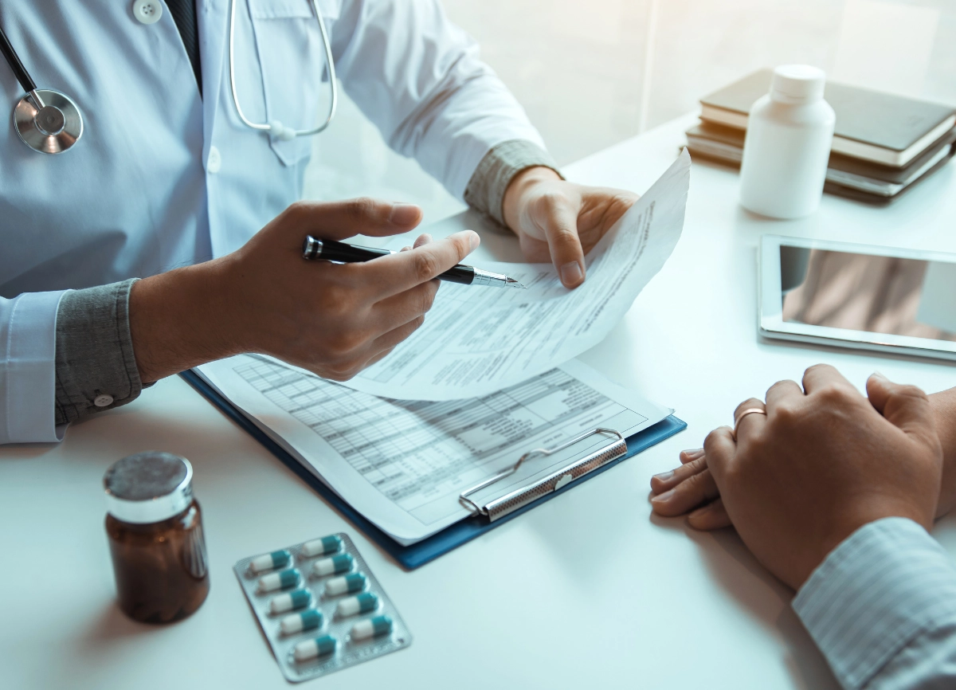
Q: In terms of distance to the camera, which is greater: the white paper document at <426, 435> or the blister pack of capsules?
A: white paper document
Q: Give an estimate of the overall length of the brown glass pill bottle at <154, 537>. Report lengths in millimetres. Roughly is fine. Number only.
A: 82
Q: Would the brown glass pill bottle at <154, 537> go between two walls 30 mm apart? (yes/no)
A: no
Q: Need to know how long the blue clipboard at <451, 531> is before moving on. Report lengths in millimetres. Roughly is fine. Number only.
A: 280
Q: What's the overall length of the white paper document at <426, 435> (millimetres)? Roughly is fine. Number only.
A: 284
